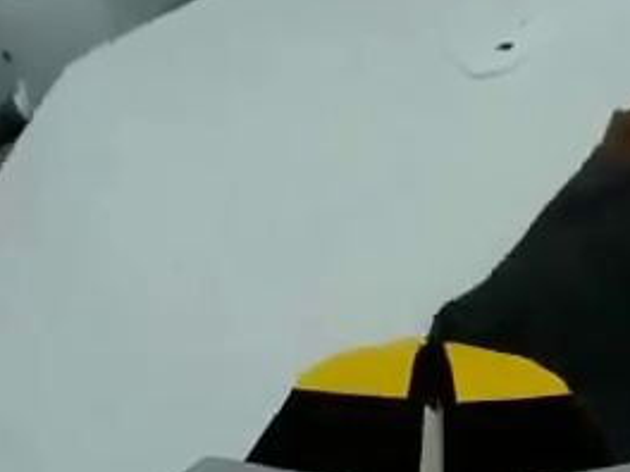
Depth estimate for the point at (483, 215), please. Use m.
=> Roughly 0.197 meters.
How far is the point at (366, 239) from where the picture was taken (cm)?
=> Its depth is about 21.5 centimeters.
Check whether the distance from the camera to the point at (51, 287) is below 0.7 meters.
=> yes
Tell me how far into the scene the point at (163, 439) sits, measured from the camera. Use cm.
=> Depth: 18.2 centimeters.
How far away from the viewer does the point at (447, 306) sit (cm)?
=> Depth: 17.1 centimeters.
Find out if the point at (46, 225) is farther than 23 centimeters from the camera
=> yes
